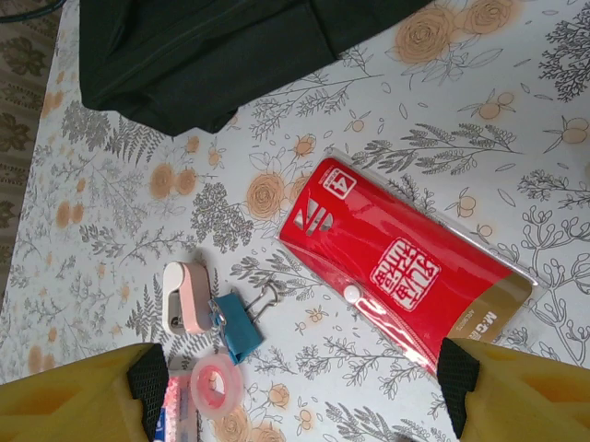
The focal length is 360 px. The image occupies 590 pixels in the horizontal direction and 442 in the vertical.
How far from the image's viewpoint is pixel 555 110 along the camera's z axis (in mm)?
207

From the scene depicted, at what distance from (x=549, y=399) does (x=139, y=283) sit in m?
0.390

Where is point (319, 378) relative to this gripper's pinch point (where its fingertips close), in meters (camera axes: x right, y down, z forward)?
(0.015, 0.079, 0.168)

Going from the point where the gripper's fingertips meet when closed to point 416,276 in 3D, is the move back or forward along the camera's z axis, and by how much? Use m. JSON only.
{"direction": "forward", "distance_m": 0.133}

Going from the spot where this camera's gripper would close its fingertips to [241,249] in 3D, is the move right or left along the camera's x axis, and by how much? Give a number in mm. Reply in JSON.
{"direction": "left", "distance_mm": 50}

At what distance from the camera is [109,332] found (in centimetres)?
40.7

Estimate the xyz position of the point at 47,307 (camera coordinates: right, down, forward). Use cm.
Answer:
(-34.7, 12.0, 49.3)

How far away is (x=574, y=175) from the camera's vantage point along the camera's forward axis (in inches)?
7.78

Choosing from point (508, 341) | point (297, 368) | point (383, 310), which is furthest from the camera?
point (297, 368)

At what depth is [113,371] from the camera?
0.242 feet

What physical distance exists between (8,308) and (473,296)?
2.181 ft

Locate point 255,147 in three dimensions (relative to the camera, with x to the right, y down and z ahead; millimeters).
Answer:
(-38, -66, 327)

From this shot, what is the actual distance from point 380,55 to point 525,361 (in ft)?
0.827

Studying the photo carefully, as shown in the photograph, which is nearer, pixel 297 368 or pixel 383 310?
pixel 383 310

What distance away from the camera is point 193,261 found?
1.148ft

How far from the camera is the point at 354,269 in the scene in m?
0.251

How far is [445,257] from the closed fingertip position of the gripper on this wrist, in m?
0.156

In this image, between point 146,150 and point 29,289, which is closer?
point 146,150

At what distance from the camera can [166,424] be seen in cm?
29.9

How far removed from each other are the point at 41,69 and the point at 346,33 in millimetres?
667

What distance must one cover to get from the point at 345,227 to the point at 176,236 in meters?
0.193

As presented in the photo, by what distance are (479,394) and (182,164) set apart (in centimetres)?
35.6

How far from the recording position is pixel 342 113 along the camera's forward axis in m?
0.283

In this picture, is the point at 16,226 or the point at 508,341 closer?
the point at 508,341

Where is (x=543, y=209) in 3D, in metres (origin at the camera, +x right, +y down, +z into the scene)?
(0.140, -0.006, 0.203)

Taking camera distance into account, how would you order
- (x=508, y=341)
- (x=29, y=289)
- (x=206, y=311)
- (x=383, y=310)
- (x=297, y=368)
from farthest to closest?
(x=29, y=289) → (x=206, y=311) → (x=297, y=368) → (x=383, y=310) → (x=508, y=341)

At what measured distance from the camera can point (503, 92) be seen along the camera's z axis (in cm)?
22.3
